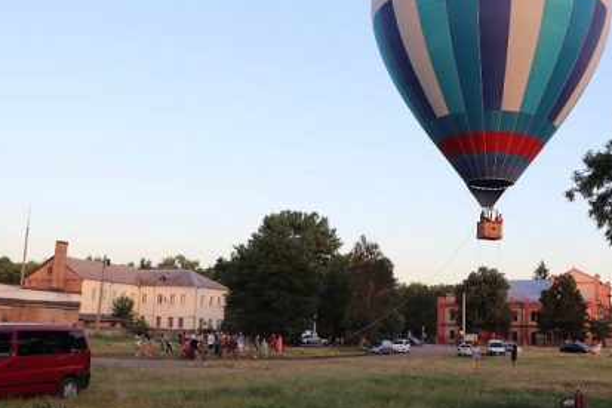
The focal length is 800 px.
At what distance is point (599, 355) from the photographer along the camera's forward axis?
72.7 metres

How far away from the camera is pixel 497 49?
25.1 m

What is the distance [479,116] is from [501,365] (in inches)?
1004

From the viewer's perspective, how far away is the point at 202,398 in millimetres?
19315

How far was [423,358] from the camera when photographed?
5753cm

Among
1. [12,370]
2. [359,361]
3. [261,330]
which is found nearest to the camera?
[12,370]

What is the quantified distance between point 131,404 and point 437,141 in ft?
47.4

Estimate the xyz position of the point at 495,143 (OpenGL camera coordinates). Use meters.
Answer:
(6.21, 1.99, -25.73)

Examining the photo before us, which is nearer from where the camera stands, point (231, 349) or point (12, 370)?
point (12, 370)

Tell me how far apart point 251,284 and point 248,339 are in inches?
189

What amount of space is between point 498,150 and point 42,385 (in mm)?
15351

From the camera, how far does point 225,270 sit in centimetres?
6787

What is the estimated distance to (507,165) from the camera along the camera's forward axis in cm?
2617

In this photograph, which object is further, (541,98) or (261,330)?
(261,330)

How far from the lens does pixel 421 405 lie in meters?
18.4

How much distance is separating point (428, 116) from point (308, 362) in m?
20.6

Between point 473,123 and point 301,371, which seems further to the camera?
point 301,371

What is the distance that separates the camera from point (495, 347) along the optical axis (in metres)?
73.4

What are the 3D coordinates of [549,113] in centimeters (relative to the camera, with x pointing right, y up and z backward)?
(808, 301, -2603)

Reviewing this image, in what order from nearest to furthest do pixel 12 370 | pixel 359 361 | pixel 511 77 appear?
pixel 12 370
pixel 511 77
pixel 359 361

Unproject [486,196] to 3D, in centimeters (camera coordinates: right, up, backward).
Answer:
(628, 26, -2734)

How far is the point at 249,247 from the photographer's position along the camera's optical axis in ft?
199

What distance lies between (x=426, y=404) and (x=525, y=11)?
12998 millimetres
